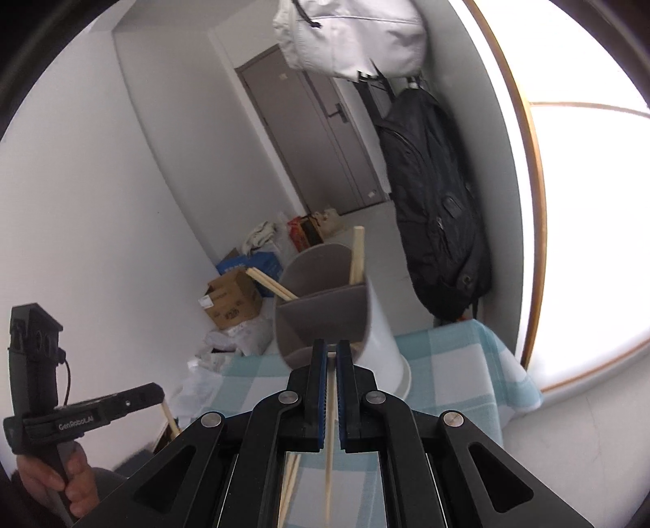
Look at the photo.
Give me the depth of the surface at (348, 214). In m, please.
Measured from the camera, the surface at (348, 214) is 2.475 meters away.
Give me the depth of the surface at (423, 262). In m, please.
Measured from the camera, the surface at (423, 262) is 0.448 meters away.
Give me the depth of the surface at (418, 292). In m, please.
Measured from the camera, the surface at (418, 292) is 0.530 meters away.
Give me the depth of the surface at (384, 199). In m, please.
Measured from the camera, the surface at (384, 199) is 2.425 meters away.
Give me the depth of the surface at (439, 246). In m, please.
Measured from the camera, the surface at (439, 246) is 0.405 meters away.
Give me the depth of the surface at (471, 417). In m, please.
Measured from the camera, the surface at (471, 417) is 0.200 meters away.
